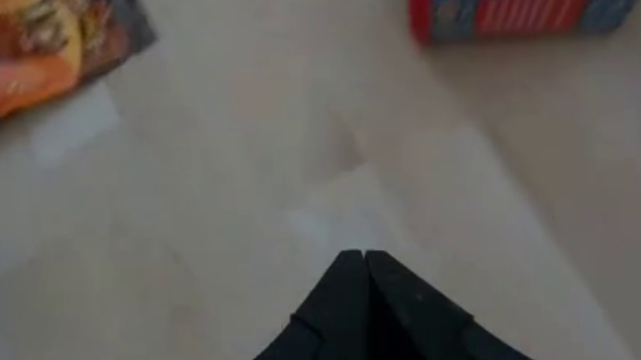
Q1. Give me the range from the camera to the point at column 322, row 269. Give it in inches. Answer in a sentence.
A1. The point at column 322, row 269 lies at roughly 8.3 inches from the camera.

Q2. depth of the point at column 553, row 267
Give it in inches. Answer in a sentence.
A2. The photo places the point at column 553, row 267 at a depth of 7.7 inches.

Q3. Let me check the distance from the point at column 30, row 267 to the point at column 322, row 269. Give it in inches. Answer in a sentence.
A3. The distance separating the point at column 30, row 267 and the point at column 322, row 269 is roughly 5.1 inches.

Q4. Distance of the point at column 30, row 267 from the lens in inches? Answer in a sentence.
A4. The camera is separated from the point at column 30, row 267 by 9.1 inches.

